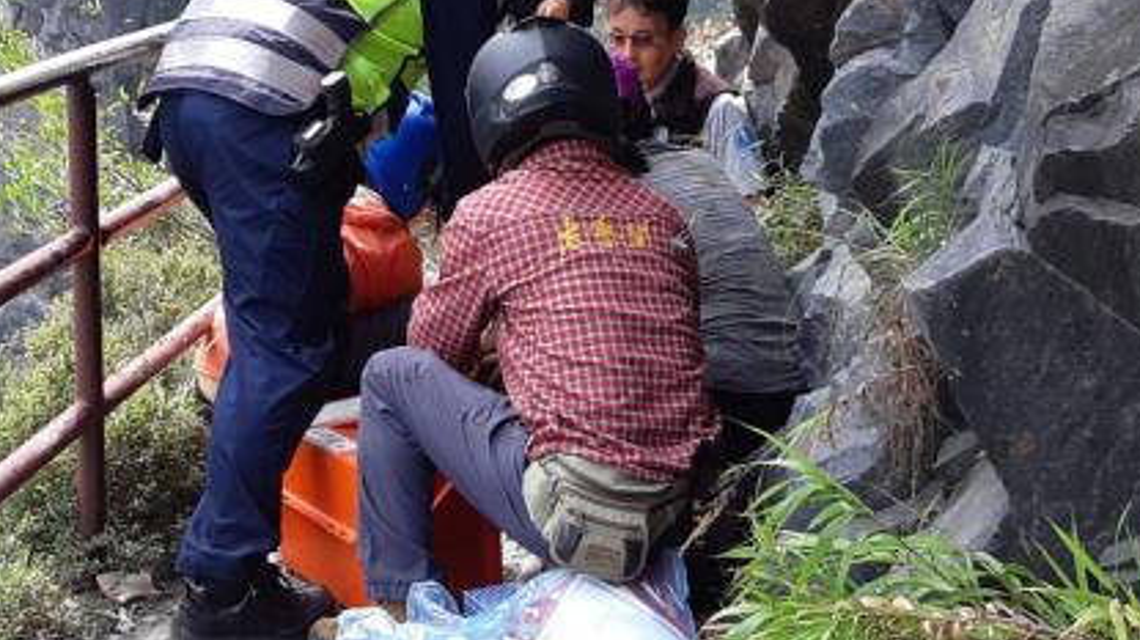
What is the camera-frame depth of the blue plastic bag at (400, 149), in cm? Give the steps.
Opposite edges: (418, 92), (393, 213)
Physical size parallel to the image plane ≈ 29.8 cm
Size in pixels = sqrt((418 - 393)^2 + (213 - 92)^2) = 124 px
Focal length ≈ 1750 px
Distance from the camera = focal length * physical size / size in pixels = 1750 * 29.8 / 124 = 420.6 cm
